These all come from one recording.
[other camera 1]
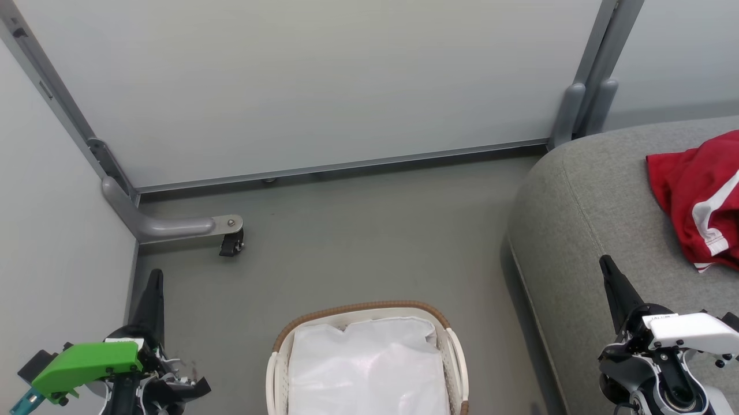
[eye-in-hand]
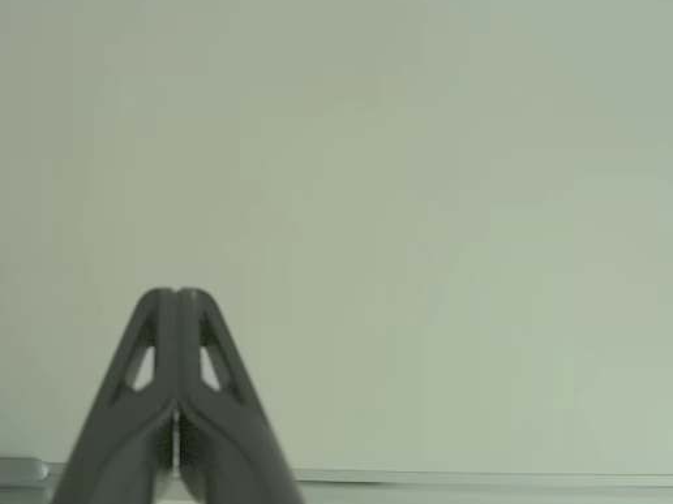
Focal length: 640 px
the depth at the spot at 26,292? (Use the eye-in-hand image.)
63.7 cm
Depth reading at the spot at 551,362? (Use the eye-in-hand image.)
76.7 cm
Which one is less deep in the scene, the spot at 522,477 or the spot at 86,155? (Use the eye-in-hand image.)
The spot at 86,155
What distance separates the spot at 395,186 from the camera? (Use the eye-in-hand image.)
62.7 cm
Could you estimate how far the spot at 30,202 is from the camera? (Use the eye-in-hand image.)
58.2 cm
